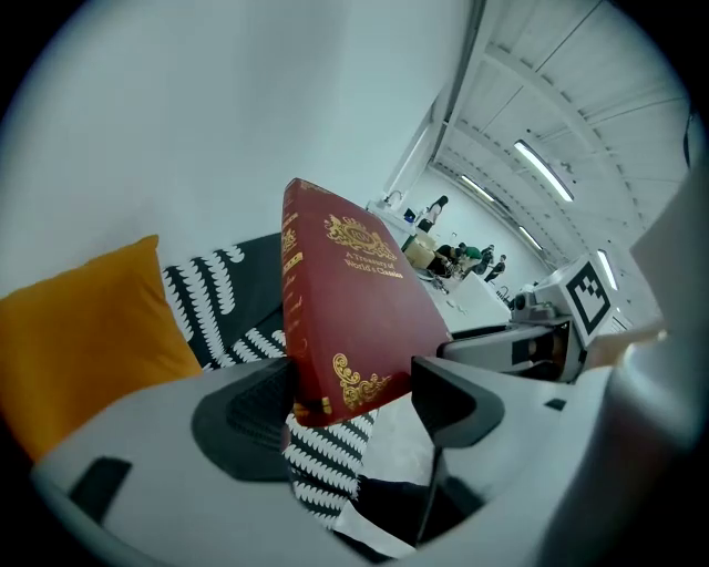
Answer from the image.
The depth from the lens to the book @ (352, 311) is 0.10 meters.
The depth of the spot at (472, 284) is 3.25 meters.
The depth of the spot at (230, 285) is 0.38 meters.
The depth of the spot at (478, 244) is 4.74 meters.
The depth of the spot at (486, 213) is 4.37 meters.
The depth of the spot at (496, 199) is 3.81 meters.
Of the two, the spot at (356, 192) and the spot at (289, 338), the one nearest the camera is the spot at (289, 338).
